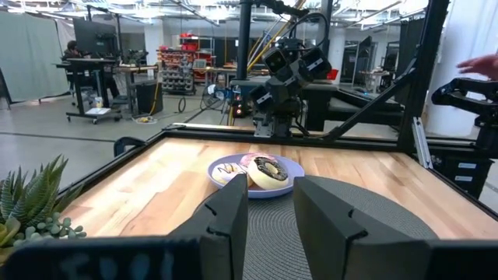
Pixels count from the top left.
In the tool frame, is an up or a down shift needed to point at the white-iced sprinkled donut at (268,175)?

down

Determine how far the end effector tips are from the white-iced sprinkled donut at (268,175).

approx. 344 millimetres

